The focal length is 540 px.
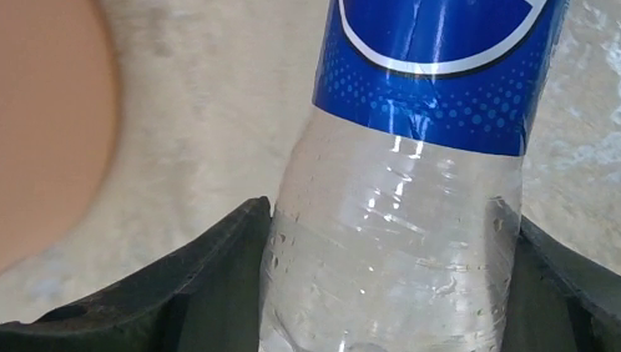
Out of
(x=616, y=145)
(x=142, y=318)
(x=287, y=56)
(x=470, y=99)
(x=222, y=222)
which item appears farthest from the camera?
(x=287, y=56)

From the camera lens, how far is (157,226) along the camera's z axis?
12.35 inches

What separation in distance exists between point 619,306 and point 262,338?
0.09m

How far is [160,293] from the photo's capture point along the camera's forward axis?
0.09m

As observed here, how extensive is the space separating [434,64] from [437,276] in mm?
45

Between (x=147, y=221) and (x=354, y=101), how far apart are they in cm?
23.0

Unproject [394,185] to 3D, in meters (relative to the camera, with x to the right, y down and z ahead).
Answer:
(0.017, 0.002, 0.111)

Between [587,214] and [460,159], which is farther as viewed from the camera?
[587,214]

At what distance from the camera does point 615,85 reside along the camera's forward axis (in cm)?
21.4

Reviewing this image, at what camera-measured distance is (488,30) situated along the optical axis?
3.84 inches

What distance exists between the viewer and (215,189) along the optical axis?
29.5 centimetres

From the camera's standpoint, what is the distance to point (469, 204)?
11.0 cm

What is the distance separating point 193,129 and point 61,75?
0.217ft

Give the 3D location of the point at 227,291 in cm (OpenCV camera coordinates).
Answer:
(-1.6, 2.2, 11.1)

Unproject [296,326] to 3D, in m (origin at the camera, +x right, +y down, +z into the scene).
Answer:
(-0.003, 0.034, 0.126)

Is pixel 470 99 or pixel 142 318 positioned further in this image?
pixel 470 99

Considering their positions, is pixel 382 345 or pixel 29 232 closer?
pixel 382 345

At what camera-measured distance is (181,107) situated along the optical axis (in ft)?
0.95

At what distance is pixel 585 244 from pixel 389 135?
172mm

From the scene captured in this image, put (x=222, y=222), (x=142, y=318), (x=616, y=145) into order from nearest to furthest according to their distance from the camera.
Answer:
(x=142, y=318) → (x=222, y=222) → (x=616, y=145)

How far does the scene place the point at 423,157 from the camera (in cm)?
10.8

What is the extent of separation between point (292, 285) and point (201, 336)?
0.107ft

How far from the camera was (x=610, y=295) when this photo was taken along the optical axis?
0.255ft
